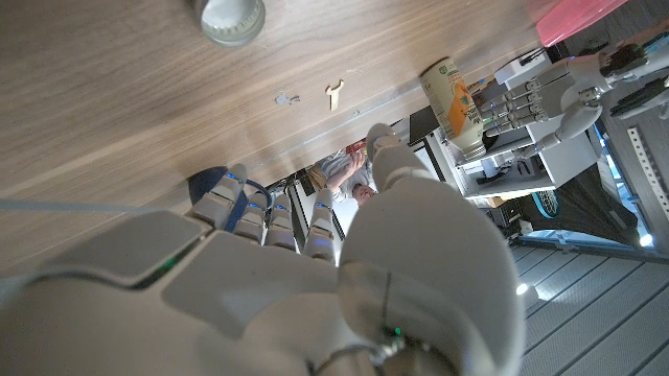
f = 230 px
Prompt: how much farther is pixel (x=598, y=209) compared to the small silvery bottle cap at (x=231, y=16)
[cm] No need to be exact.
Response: Approximately 170 cm.

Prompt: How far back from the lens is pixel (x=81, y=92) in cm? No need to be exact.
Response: Approximately 15 cm.

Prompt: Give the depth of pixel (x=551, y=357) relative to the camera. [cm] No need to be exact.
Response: Approximately 146 cm.

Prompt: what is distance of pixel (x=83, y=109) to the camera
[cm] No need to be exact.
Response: Approximately 16 cm.

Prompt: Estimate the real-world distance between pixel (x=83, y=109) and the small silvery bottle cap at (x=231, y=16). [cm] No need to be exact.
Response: Approximately 12 cm.

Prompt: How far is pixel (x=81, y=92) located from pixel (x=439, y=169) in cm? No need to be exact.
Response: Approximately 283 cm.

